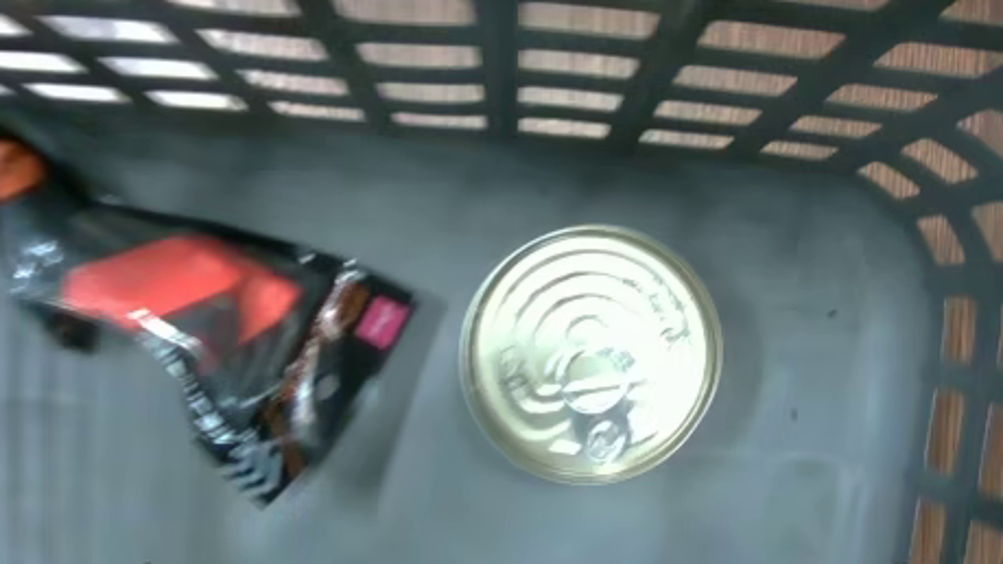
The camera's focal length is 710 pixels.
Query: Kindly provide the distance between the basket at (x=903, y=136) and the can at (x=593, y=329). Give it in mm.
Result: 96 millimeters
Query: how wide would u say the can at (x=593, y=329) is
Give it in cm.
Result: 7.7 centimeters
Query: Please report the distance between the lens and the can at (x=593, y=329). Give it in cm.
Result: 20.9 centimeters
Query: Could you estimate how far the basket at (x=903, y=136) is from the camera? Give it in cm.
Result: 18.2 centimeters
